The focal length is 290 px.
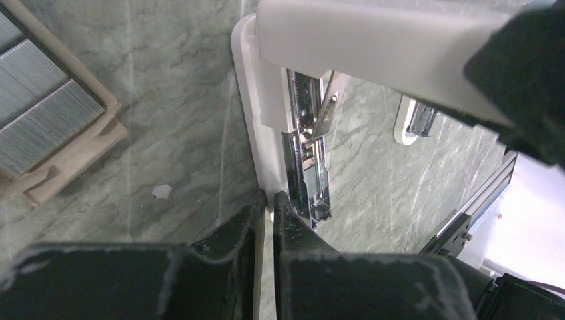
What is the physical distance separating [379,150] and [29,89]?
0.647 ft

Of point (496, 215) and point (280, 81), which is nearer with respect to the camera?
point (280, 81)

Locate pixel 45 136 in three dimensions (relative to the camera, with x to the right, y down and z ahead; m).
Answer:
(-0.071, -0.008, 0.085)

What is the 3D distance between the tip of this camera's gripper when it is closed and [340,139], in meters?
0.062

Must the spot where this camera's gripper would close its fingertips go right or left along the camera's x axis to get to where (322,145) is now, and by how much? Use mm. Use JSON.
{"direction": "right", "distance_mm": 25}

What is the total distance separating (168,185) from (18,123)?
5.3 centimetres

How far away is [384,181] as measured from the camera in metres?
0.234

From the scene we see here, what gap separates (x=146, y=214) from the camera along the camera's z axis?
118 millimetres

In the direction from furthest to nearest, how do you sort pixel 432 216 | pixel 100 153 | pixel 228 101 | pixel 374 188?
pixel 432 216 → pixel 374 188 → pixel 228 101 → pixel 100 153

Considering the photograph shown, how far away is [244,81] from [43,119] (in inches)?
2.71

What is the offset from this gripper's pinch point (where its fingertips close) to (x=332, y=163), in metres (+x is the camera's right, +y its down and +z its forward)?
(0.038, -0.016, 0.035)

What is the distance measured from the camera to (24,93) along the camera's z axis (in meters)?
0.079

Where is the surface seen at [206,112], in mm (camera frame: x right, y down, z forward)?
(-32, -21, 121)

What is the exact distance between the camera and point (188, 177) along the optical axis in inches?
4.92

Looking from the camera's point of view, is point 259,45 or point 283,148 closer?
point 259,45

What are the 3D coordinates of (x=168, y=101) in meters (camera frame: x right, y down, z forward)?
(-0.043, -0.023, 0.110)

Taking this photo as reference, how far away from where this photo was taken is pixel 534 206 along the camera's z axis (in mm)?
517

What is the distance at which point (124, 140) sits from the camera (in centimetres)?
10.4

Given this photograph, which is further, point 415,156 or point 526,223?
point 526,223

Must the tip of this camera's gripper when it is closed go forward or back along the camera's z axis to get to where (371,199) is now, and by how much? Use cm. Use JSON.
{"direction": "forward", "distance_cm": 8.1}

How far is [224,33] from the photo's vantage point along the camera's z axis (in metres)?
0.115

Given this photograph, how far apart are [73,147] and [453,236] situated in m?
0.423

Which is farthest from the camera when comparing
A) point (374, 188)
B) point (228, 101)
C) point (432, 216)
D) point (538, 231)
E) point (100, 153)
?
point (538, 231)

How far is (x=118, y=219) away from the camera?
0.112 meters

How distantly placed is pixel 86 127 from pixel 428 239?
0.367 metres

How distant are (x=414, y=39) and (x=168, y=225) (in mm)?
115

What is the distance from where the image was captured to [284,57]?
9.6 cm
